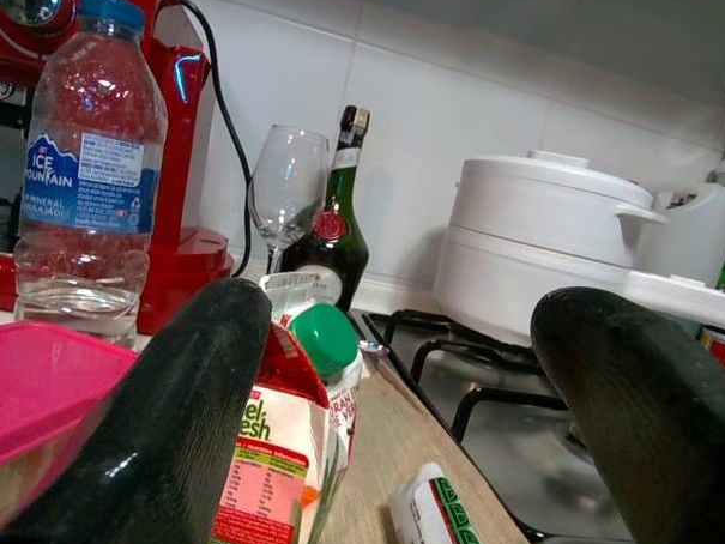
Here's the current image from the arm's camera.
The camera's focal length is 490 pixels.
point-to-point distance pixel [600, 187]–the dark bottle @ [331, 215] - 10 in
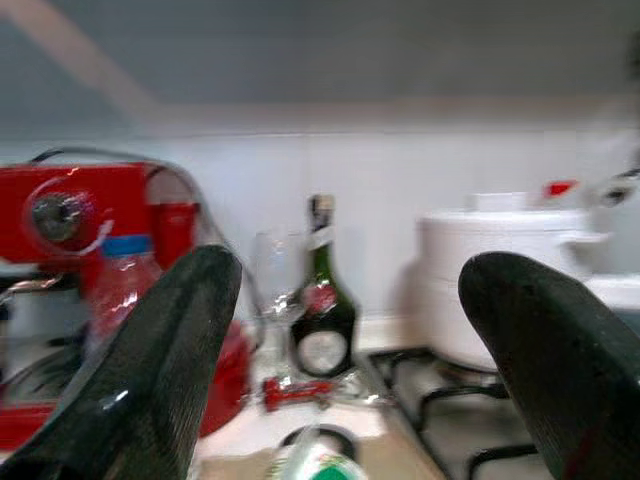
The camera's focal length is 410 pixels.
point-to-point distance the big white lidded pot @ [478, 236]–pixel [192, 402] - 17 in
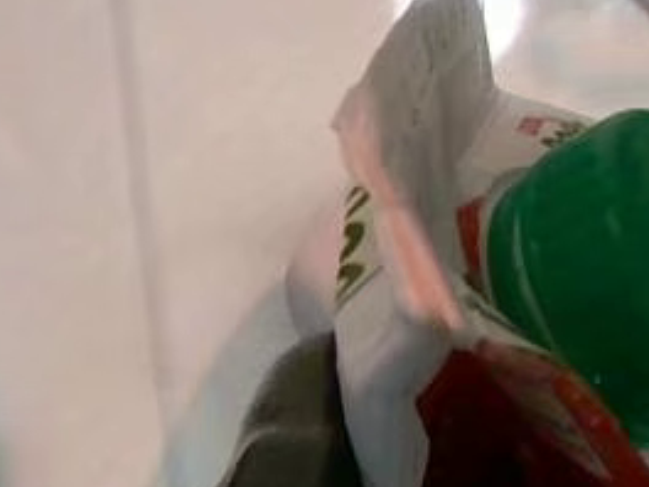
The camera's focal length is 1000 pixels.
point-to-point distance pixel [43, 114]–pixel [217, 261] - 7 in
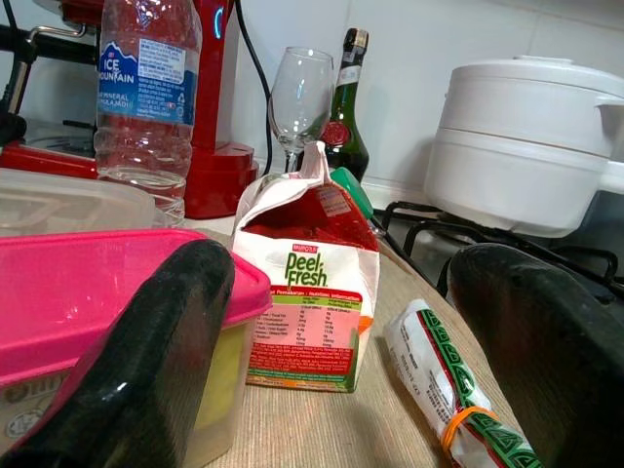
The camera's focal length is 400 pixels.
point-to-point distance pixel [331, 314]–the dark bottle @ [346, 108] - 15 in
